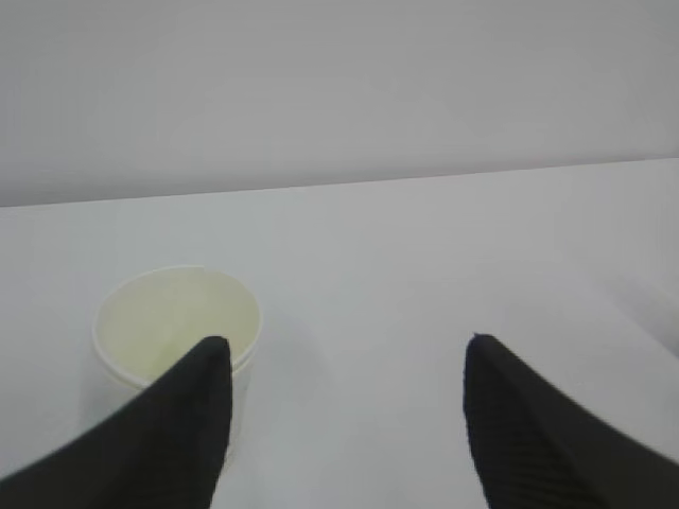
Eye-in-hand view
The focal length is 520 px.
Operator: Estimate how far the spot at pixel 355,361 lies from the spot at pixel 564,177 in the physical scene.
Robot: 40.8 centimeters
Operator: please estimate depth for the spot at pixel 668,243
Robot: 50.5 centimeters
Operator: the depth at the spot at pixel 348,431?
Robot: 28.0 centimeters
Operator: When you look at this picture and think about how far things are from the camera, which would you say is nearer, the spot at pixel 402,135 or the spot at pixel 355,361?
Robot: the spot at pixel 355,361
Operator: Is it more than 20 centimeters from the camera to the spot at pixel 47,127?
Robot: yes
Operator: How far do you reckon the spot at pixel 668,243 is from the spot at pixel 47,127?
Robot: 56.5 centimeters
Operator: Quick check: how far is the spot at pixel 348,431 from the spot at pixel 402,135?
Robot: 35.0 centimeters
